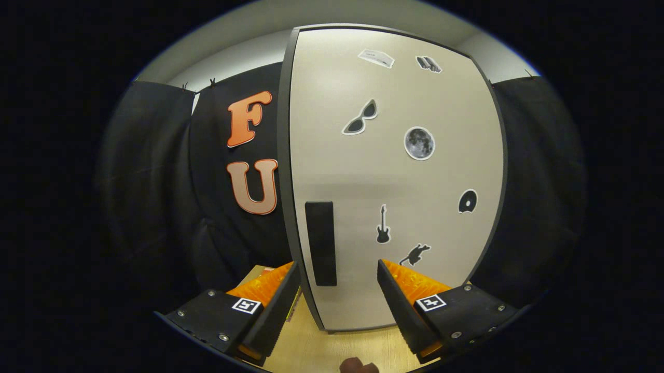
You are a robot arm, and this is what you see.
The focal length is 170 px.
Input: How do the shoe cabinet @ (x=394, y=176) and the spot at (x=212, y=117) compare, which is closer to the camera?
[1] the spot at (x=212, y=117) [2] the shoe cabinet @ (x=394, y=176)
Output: [2]
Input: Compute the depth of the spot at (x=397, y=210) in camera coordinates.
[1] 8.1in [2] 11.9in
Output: [1]
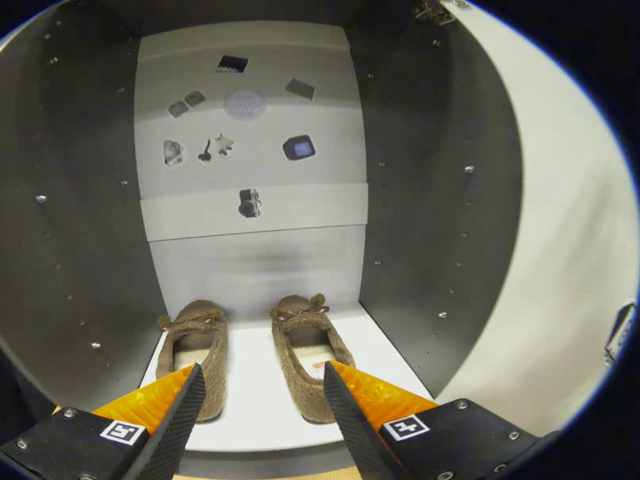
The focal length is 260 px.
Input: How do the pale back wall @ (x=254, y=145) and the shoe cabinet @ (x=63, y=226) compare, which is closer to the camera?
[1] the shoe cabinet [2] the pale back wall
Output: [1]
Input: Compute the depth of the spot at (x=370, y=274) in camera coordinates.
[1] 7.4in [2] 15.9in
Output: [2]
